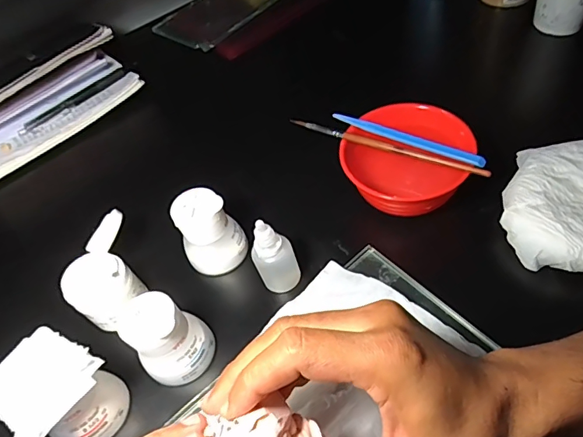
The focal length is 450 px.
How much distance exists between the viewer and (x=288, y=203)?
59.6cm

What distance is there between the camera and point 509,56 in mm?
600

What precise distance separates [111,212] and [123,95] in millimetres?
218

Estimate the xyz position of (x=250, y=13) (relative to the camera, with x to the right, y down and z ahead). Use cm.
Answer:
(-4.9, -26.6, 61.2)

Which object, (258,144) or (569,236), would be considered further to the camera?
(258,144)

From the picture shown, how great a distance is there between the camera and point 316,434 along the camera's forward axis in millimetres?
218

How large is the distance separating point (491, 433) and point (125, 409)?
25.0 centimetres

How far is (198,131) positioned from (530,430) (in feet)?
1.700

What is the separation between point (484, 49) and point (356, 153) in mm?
348

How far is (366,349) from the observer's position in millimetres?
188

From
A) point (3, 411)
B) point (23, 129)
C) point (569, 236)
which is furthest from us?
point (23, 129)

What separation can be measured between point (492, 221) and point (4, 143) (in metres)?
0.505

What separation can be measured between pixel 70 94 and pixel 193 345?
366 mm

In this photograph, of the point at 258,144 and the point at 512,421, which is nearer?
the point at 512,421

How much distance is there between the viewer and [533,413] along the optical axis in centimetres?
20.4

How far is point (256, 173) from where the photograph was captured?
1.993 ft

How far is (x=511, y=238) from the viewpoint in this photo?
0.343m

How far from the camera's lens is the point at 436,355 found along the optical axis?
0.648 ft

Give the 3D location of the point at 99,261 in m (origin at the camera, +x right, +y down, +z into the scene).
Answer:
(-0.140, 0.033, 0.357)

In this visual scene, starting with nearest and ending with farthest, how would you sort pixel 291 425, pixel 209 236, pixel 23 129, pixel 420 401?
pixel 420 401, pixel 291 425, pixel 209 236, pixel 23 129

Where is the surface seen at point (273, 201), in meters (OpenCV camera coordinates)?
(-0.021, -0.022, 0.605)

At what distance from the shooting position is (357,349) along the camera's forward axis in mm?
188

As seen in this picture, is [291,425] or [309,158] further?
[309,158]
